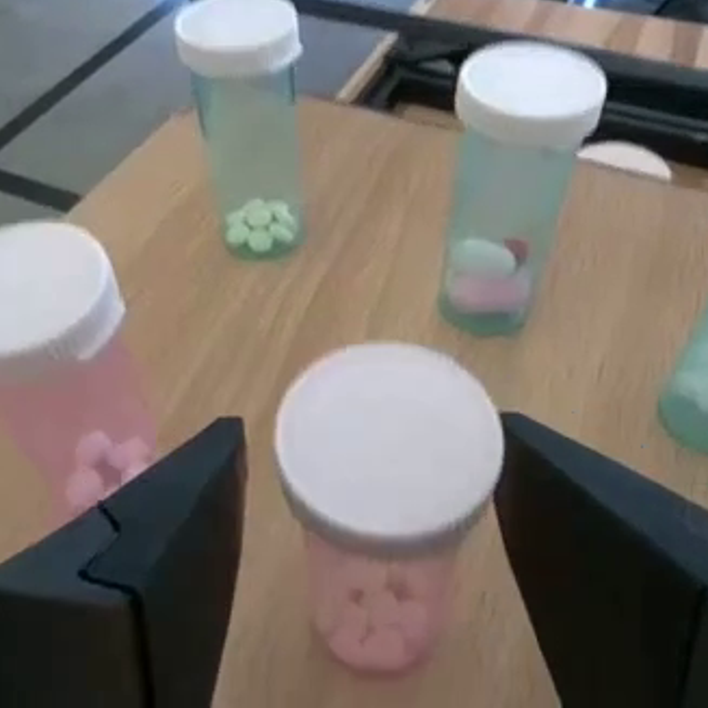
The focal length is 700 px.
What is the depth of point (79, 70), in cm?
214.7
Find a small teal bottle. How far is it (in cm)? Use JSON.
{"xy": [239, 27], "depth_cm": 14.6}
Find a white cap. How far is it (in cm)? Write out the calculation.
Location: (388, 423)
Edge pixels: (276, 450), (503, 450)
Apparent size = 503 - 276 = 227 px
Actual size ≈ 2.7 cm
Distance from the camera = focal length * actual size / apparent size = 700 * 2.7 / 227 = 8.3 cm
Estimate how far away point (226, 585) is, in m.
0.089
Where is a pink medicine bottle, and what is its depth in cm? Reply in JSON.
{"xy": [22, 306], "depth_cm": 9.6}
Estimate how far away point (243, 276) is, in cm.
18.2
